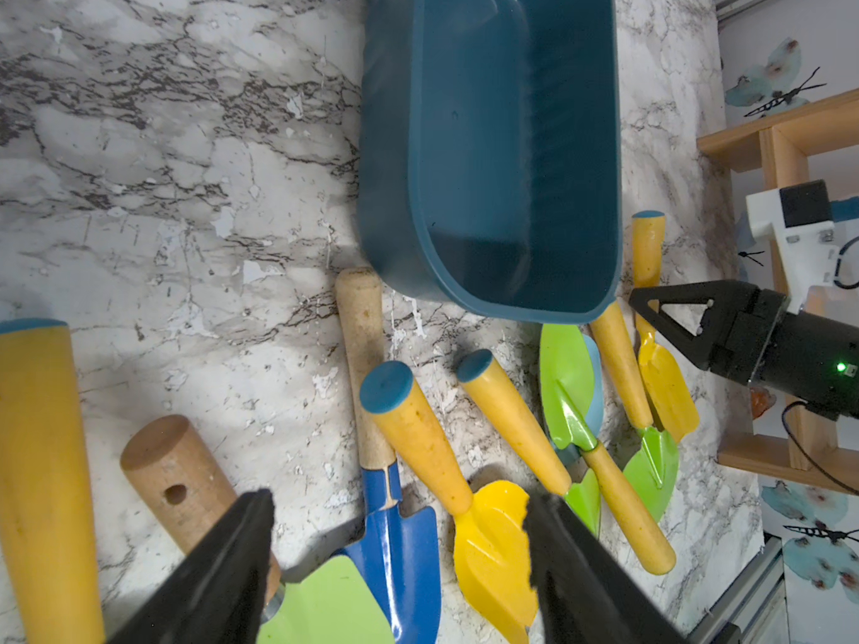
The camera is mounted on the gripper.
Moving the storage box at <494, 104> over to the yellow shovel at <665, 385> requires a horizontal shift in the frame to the right.
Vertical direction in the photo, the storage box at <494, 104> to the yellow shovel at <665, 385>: down.
